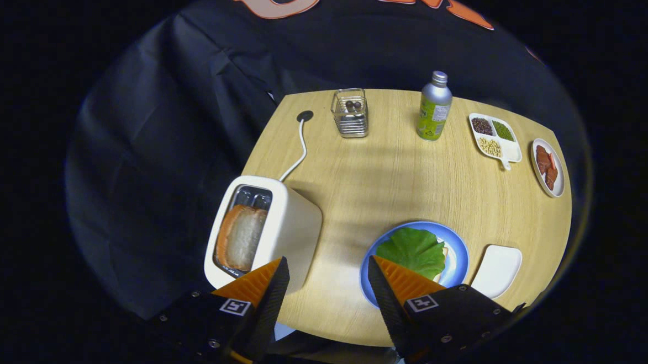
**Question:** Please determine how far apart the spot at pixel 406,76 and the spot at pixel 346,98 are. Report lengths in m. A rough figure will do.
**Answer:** Approx. 0.30 m.

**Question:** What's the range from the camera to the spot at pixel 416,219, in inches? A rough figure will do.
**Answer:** Approx. 12 in.

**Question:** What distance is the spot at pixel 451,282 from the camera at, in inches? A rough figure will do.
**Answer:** Approx. 9 in.

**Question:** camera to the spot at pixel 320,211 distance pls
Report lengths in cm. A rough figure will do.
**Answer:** Approx. 36 cm.

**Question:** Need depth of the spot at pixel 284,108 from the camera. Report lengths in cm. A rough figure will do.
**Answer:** Approx. 60 cm.

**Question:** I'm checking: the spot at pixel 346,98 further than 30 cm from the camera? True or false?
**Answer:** True.

